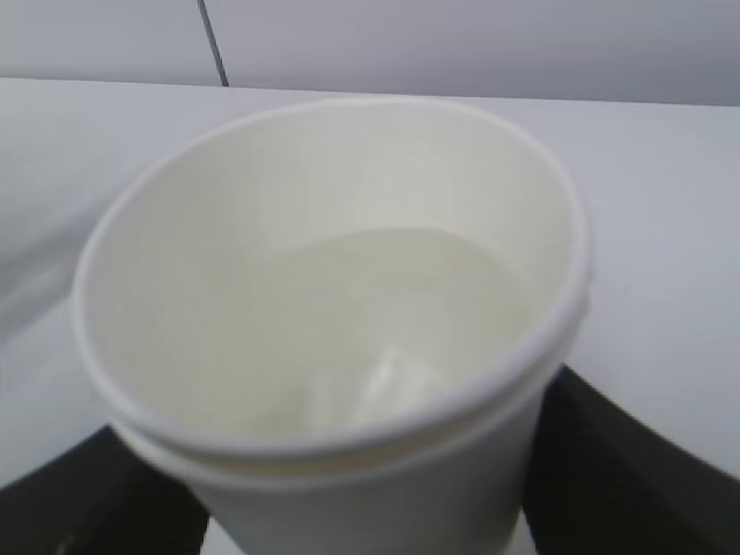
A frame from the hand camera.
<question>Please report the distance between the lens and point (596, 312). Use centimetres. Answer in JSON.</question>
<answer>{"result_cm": 20.8}</answer>
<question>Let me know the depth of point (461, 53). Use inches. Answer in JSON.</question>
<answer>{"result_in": 15.6}</answer>
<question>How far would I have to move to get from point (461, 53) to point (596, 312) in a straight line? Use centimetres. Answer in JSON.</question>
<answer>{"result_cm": 25.0}</answer>
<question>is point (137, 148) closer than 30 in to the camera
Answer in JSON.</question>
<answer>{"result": true}</answer>
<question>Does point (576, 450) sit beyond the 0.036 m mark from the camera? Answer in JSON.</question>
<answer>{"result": true}</answer>
